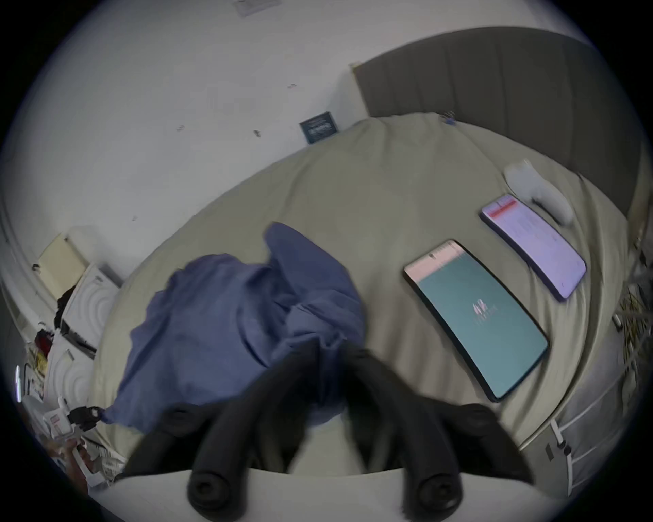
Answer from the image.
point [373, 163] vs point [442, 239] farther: point [373, 163]
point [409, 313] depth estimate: 16.8 cm
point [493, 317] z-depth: 12.4 cm
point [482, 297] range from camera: 14.1 cm
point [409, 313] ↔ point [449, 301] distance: 3.9 cm
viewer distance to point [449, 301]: 15.4 cm
